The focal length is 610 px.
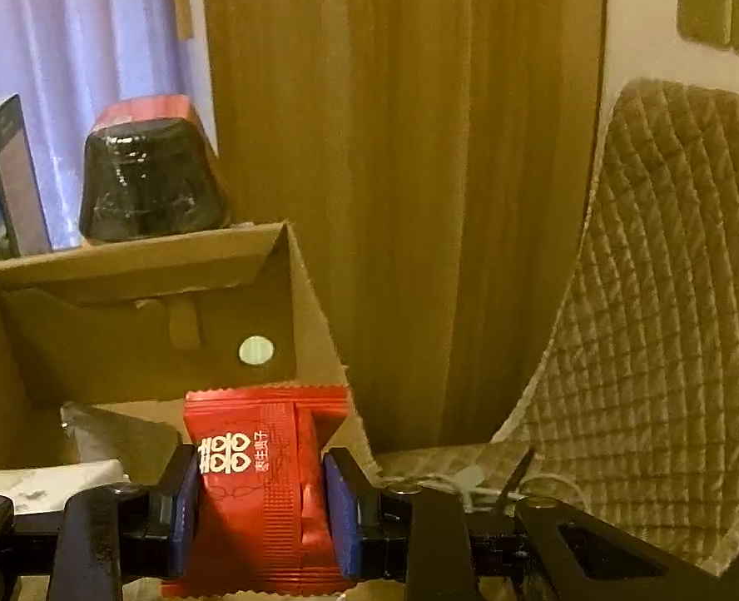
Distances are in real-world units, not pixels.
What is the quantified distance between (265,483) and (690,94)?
2.027 ft

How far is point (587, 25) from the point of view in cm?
71.4

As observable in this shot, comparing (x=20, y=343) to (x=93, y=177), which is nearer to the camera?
(x=20, y=343)

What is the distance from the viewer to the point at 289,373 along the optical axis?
0.459 metres

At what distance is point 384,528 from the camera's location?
0.096 meters

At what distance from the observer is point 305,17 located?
2.030ft

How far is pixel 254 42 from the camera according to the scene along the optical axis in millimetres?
616

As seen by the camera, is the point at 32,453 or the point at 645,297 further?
the point at 645,297

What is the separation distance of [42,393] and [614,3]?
2.526 feet

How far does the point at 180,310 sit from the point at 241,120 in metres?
0.324

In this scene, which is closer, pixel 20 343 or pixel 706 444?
pixel 20 343

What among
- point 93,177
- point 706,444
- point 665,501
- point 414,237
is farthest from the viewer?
point 414,237

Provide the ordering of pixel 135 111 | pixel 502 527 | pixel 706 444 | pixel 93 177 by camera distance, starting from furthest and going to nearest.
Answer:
pixel 706 444, pixel 135 111, pixel 93 177, pixel 502 527

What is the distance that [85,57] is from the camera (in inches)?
48.59

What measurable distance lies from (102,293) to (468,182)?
51.6 cm

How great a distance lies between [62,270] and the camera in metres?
0.368

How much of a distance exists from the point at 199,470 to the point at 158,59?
1364 millimetres

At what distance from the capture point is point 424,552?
0.255 feet

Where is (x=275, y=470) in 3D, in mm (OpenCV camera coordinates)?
(-20, 36, 129)

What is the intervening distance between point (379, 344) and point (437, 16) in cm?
43.9

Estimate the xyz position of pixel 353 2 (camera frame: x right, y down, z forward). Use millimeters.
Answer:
(-7, -323, 624)

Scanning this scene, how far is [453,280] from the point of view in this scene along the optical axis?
84.5 centimetres

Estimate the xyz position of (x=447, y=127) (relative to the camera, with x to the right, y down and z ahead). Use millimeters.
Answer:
(98, -206, 731)
